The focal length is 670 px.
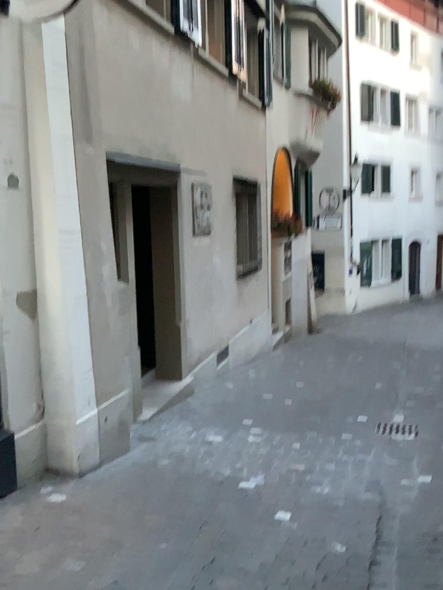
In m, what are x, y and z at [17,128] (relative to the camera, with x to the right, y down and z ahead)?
(-1.16, -0.95, 3.90)

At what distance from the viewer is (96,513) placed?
3513 mm

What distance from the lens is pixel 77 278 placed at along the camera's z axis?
4.14 m

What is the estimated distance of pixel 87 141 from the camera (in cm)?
431

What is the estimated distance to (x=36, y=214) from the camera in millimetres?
3982

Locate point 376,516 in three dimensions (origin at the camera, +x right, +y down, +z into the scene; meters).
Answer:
(0.83, 1.19, 3.60)

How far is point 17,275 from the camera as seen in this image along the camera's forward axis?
155 inches

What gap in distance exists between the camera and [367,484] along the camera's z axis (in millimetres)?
4126

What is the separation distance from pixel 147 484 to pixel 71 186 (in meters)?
1.83

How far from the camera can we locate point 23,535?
3193 mm

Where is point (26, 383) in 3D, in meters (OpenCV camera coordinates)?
(-1.14, 0.52, 4.00)

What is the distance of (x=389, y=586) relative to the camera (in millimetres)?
2782

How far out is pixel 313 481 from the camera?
4175 millimetres

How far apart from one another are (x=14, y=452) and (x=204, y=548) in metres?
1.34

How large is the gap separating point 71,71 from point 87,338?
1627 millimetres
